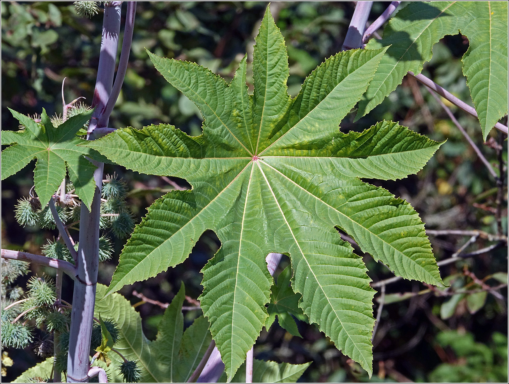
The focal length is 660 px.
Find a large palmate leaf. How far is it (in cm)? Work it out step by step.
Pixel: (278, 194)
Opposite edges: (151, 57), (439, 284)
Apparent size = sqrt((439 - 151)^2 + (284 - 57)^2) = 367 px
Physical size ≈ 32.1 cm
Depth = focal length * physical size / apparent size = 660 * 32.1 / 367 = 57.7 cm
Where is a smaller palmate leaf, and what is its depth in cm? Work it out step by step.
Pixel: (284, 304)
Opposite edges: (282, 271), (287, 330)
Apparent size = sqrt((287 - 282)^2 + (330 - 271)^2) = 59 px
Physical size ≈ 6.3 cm
Depth = focal length * physical size / apparent size = 660 * 6.3 / 59 = 70.5 cm
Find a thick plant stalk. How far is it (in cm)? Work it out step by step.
Pixel: (92, 216)
Opposite edges: (75, 381), (113, 1)
Apparent size = sqrt((113 - 75)^2 + (381 - 1)^2) = 382 px
Physical size ≈ 34.4 cm
Depth = focal length * physical size / apparent size = 660 * 34.4 / 382 = 59.4 cm
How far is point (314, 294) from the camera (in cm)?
56.0
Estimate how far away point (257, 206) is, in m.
0.596
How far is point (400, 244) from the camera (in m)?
0.565
